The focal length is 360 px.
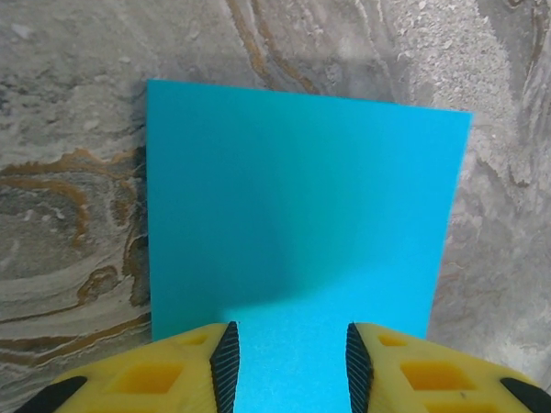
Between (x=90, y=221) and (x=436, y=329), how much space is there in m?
0.19

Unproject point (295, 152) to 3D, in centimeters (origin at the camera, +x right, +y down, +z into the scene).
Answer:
(0.5, -1.4, 9.4)

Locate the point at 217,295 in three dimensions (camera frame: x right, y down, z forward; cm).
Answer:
(-1.5, 2.4, 9.6)

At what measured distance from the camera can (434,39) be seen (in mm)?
135

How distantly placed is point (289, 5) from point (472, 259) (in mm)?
176

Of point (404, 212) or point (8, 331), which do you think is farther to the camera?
point (404, 212)

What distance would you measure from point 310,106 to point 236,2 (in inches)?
1.21

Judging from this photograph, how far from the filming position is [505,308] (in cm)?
26.0

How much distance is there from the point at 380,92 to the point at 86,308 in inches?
4.35

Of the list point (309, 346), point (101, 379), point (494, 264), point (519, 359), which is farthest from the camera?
point (519, 359)

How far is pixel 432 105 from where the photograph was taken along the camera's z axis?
0.471 feet

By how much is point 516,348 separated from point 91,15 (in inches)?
14.76

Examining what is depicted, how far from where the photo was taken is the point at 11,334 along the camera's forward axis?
0.08m

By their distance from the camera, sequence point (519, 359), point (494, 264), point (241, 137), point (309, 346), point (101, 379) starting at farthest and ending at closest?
point (519, 359)
point (494, 264)
point (309, 346)
point (241, 137)
point (101, 379)

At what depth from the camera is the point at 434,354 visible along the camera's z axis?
0.229 ft

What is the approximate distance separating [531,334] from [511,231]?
0.16 m

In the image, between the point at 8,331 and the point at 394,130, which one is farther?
the point at 394,130

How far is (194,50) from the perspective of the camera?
0.277ft

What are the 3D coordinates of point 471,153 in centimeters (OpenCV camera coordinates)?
(9.6, -2.6, 17.3)

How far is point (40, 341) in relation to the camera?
0.08 meters

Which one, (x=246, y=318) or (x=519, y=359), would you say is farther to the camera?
(x=519, y=359)

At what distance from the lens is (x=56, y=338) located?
8.3cm

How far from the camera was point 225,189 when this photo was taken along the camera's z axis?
0.09 meters
